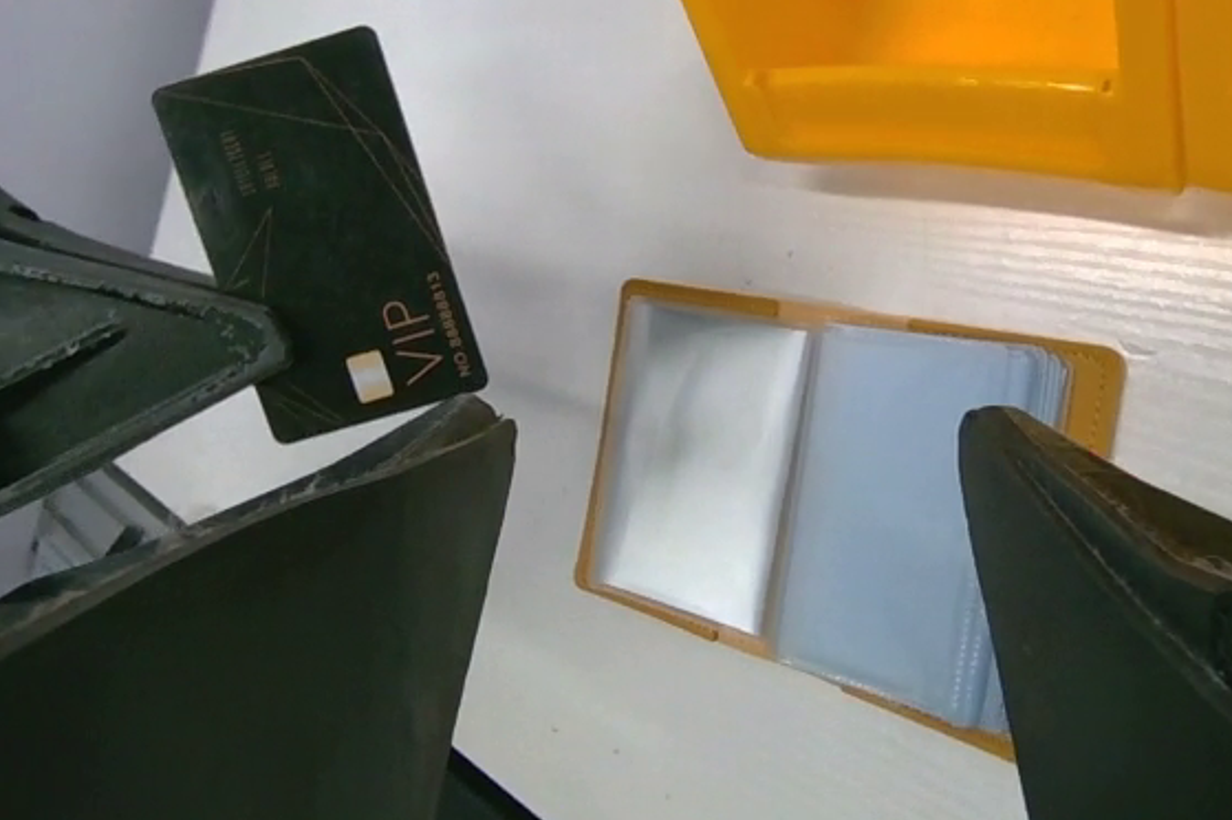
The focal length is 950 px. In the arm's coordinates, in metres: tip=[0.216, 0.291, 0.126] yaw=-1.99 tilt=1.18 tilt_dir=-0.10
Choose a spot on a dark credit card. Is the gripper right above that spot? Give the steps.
Dark credit card: at (283, 126)
Spot straight below the gripper: (1016, 457)
Gap right in the picture ~ -0.109 m
Gap up in the picture ~ 0.068 m
Picture right, in the arm's axes = (cos(yaw), sin(yaw)) = (cos(-1.99), sin(-1.99)) = (-0.407, -0.913)
Picture up, in the arm's axes = (-sin(yaw), cos(yaw)) = (0.913, -0.407)
Move = gap right * picture right + gap up * picture up = -0.109 * (-0.407, -0.913) + 0.068 * (0.913, -0.407) = (0.106, 0.072) m
New position = tip + move = (0.216, 0.291) + (0.106, 0.072) = (0.322, 0.363) m
Length of the move = sqrt(0.106**2 + 0.072**2) = 0.128 m
Lined up (within 0.02 m)? 0.128 >= 0.02, so no
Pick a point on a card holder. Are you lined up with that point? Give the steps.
Card holder: at (776, 523)
Spot straight below the gripper: (1016, 457)
Gap right in the picture ~ -0.071 m
Gap up in the picture ~ -0.018 m
Picture right, in the arm's axes = (cos(yaw), sin(yaw)) = (cos(-1.99), sin(-1.99)) = (-0.407, -0.913)
Picture up, in the arm's axes = (-sin(yaw), cos(yaw)) = (0.913, -0.407)
Move = gap right * picture right + gap up * picture up = -0.071 * (-0.407, -0.913) + (-0.018) * (0.913, -0.407) = (0.012, 0.072) m
New position = tip + move = (0.216, 0.291) + (0.012, 0.072) = (0.228, 0.363) m
Length of the move = sqrt(0.012**2 + 0.072**2) = 0.073 m
Lined up (within 0.02 m)? 0.073 >= 0.02, so no
